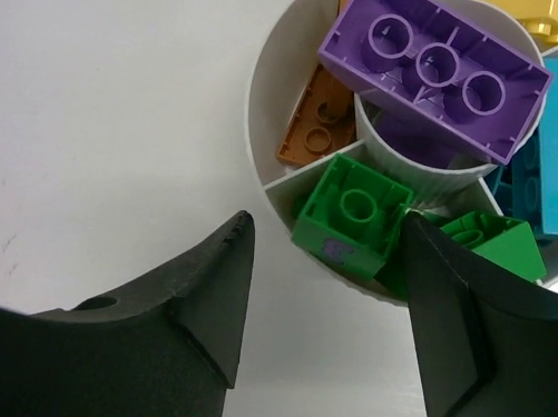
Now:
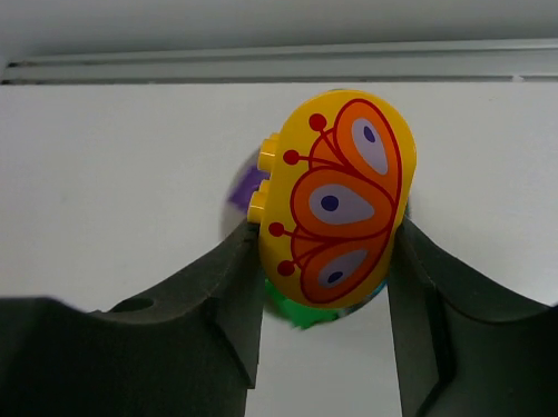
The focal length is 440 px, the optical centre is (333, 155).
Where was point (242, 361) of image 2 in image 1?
on the gripper
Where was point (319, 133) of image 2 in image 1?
moved
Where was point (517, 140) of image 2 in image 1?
out of view
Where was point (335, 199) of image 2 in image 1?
moved
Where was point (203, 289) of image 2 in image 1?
on the gripper
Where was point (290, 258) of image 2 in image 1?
moved
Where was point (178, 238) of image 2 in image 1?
[114, 185]
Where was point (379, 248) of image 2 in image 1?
moved
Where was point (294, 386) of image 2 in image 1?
[361, 404]
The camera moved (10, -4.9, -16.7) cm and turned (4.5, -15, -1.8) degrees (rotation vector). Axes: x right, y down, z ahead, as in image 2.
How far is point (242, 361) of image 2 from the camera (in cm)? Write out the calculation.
In image 1: it moves with the camera, so can't triangulate
Depth by eye: about 10.1 cm
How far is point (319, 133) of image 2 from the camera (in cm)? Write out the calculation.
In image 1: it moved, so can't triangulate
Depth by eye: about 12.2 cm
